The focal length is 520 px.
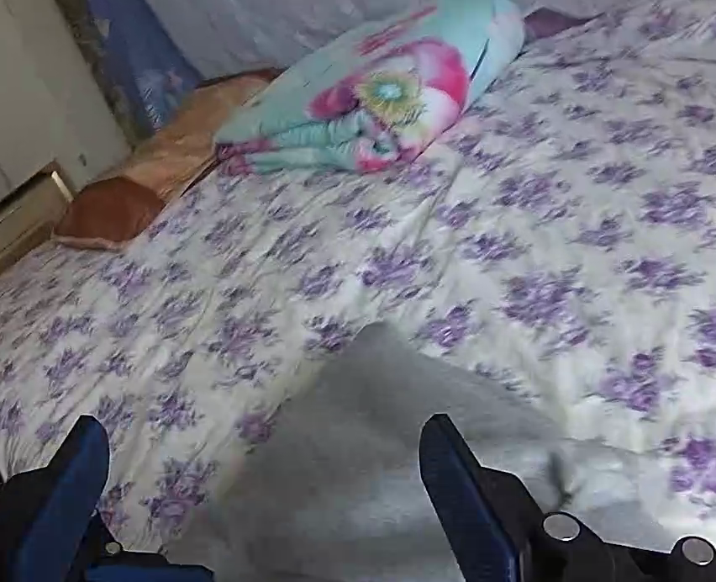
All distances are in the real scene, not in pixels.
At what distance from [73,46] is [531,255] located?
1.887 metres

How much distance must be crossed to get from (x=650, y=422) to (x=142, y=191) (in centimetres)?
85.7

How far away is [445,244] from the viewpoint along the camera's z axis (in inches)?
19.28

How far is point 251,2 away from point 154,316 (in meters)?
0.838

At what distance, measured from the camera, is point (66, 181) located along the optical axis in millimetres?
1634

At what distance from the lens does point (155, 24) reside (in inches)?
53.98

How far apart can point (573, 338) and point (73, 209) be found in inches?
39.08

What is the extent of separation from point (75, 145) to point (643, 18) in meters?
1.834

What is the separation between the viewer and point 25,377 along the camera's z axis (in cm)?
56.2

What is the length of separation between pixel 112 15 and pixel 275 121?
119.5cm

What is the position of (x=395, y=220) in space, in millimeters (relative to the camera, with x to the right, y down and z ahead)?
(40, -74, 544)

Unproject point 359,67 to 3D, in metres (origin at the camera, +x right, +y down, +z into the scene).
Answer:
(0.011, -0.318, 0.695)

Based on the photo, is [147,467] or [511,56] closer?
[147,467]

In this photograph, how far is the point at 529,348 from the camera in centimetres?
35.0

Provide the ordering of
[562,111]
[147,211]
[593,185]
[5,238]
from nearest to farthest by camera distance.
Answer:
1. [593,185]
2. [562,111]
3. [147,211]
4. [5,238]

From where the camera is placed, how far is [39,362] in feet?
1.897

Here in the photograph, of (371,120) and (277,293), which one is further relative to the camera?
(371,120)

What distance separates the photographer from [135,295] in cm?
64.3

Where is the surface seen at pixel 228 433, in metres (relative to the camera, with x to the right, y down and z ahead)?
(-0.099, 0.111, 0.383)

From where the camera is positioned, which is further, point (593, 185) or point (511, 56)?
point (511, 56)

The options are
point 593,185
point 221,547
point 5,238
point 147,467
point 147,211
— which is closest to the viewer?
point 221,547

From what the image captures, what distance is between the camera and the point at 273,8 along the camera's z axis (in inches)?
40.69

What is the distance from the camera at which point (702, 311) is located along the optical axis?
30.0 centimetres
